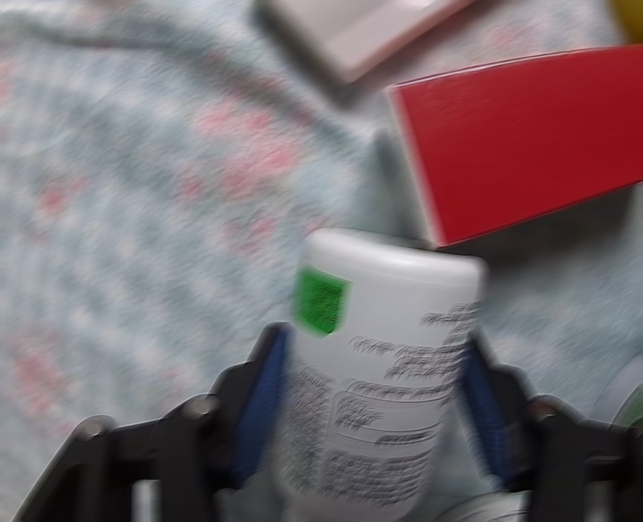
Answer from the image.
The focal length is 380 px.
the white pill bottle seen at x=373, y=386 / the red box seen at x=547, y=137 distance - 2.9 inches
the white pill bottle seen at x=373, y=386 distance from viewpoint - 3.3 inches
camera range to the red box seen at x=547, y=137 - 3.1 inches
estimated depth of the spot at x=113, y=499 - 2.3 inches
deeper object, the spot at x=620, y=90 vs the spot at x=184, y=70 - the spot at x=184, y=70
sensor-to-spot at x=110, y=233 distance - 5.2 inches
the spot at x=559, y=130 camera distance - 3.0 inches
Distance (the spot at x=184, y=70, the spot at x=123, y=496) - 5.2 inches
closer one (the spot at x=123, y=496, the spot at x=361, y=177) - the spot at x=123, y=496
